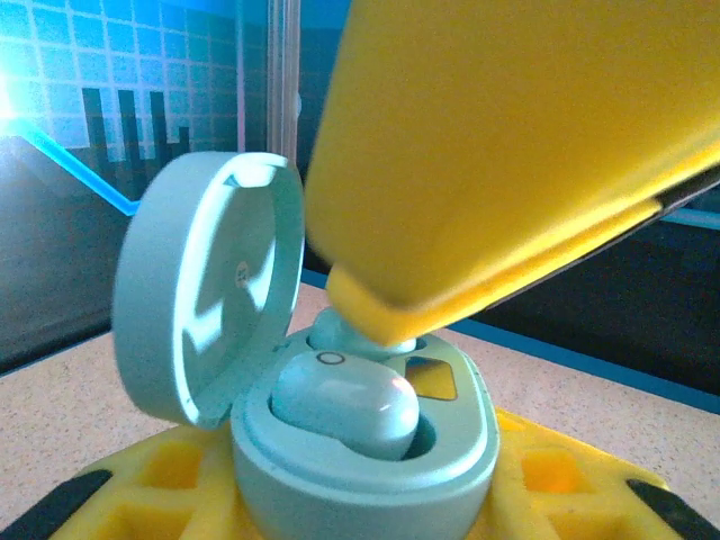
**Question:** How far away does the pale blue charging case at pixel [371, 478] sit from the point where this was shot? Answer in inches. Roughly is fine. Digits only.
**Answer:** 2

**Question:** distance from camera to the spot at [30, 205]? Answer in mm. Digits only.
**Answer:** 477

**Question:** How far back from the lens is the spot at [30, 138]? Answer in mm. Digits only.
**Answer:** 461

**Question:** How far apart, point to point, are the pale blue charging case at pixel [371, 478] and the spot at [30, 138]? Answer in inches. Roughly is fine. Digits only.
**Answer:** 22

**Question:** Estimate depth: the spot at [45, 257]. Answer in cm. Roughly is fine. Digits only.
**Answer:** 50

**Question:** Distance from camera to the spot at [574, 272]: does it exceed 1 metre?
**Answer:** No.

